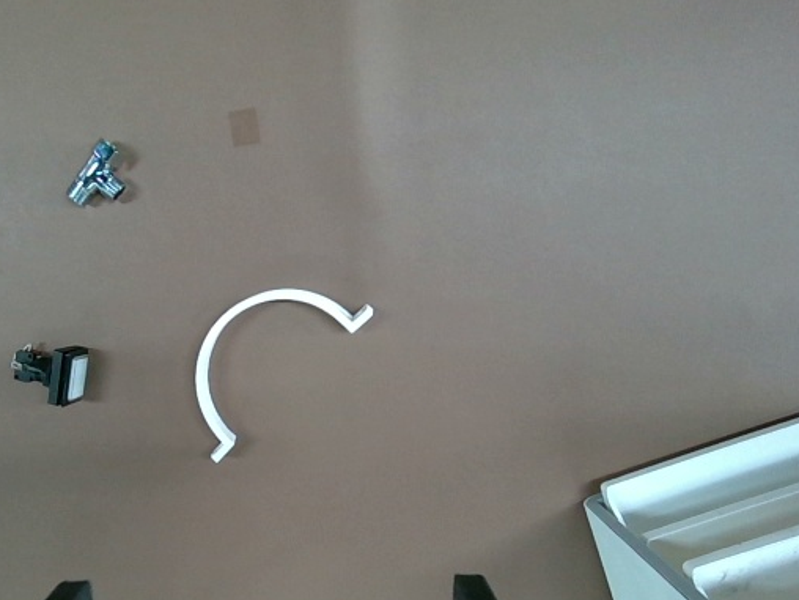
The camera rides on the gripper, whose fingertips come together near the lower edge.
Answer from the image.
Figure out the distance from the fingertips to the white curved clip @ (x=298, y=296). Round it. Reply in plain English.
Distance from the claw tips to the white curved clip @ (x=298, y=296) is estimated at 16 in.
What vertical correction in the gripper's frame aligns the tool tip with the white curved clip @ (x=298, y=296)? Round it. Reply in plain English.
The gripper's vertical error to the white curved clip @ (x=298, y=296), expressed in its own frame, is 3 in up.
